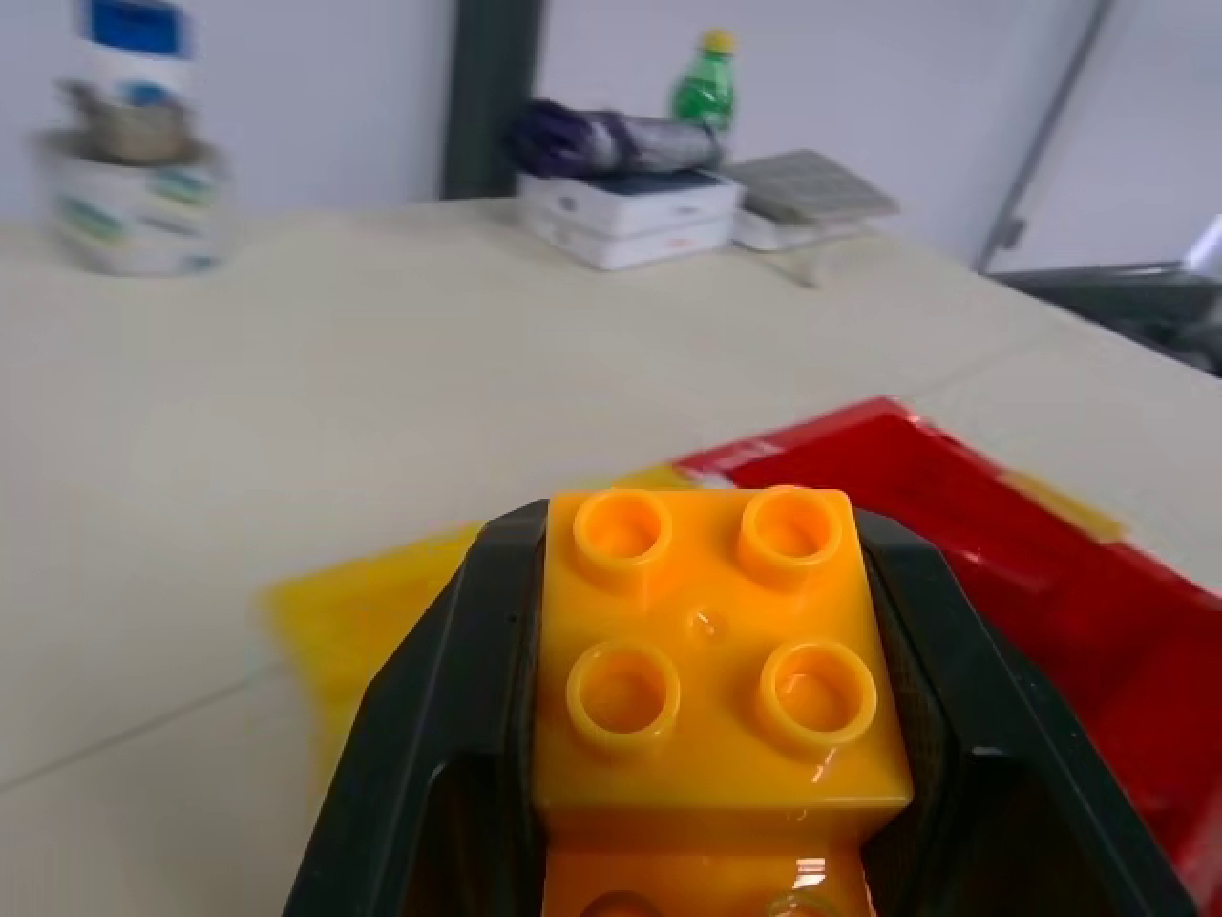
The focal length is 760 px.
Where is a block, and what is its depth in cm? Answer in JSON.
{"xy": [715, 707], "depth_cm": 6.7}
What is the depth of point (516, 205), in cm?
65.1
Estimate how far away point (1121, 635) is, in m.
0.236
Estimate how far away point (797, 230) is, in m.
0.659
